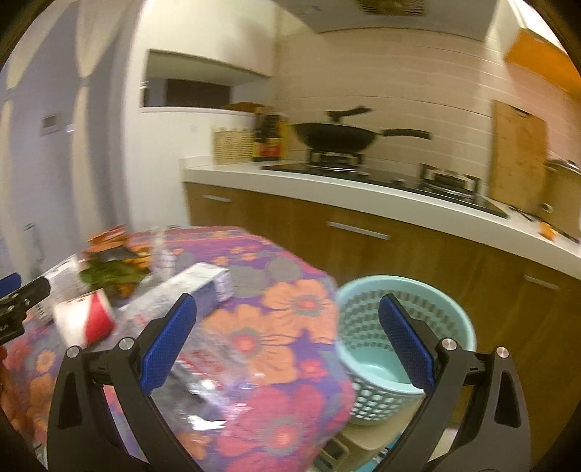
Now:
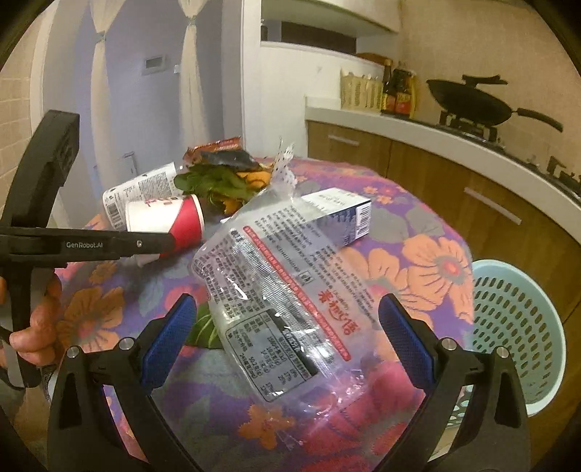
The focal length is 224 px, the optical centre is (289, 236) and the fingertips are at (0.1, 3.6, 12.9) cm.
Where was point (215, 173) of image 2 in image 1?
[109, 266]
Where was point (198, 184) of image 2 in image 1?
[99, 278]
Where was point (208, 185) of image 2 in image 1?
[106, 277]
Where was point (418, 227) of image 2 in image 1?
[278, 276]
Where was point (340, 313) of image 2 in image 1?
[209, 361]
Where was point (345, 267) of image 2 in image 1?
[206, 330]
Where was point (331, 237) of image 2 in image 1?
[201, 306]
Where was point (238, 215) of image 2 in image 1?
[131, 303]
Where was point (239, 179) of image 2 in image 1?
[127, 266]
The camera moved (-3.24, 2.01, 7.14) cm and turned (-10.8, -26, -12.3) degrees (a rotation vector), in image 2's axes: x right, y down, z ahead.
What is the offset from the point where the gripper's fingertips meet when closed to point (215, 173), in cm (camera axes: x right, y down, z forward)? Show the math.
Match in image 1: (109, 266)
Lens distortion: too large to triangulate
Depth by eye ~ 23.0 cm
Right of the camera ~ -8.2 cm
Down from the camera ~ -6.9 cm
From the fingertips = (right, down, depth) - fingertips = (-8.2, -6.9, 23.0) - (0.1, 3.6, 12.9) = (-8.3, -10.5, 10.1) cm
Between the fingers? no
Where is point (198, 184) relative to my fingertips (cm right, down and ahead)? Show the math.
Match in image 1: (99, 278)
Lens distortion: too large to triangulate
Depth by eye ~ 22.8 cm
Right of the camera ~ -10.1 cm
Down from the camera ~ -5.7 cm
From the fingertips = (right, down, depth) - fingertips = (-10.1, -5.7, 22.8) - (0.1, 3.6, 12.9) = (-10.2, -9.3, 9.9) cm
Between the fingers? no
